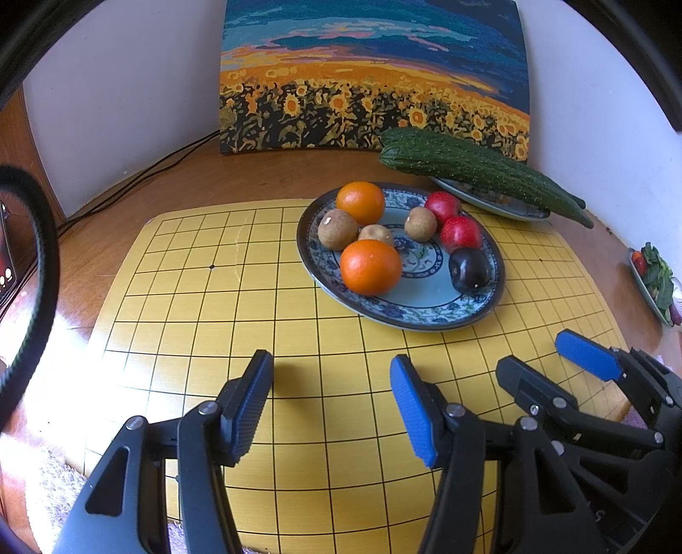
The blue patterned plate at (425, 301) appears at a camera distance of 15 centimetres.
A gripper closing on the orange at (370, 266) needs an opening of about 3 centimetres.
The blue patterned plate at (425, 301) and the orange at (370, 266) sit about 4 centimetres from each other.
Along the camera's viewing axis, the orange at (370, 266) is 13 centimetres out.
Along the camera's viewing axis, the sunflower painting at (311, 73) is 26 centimetres out.
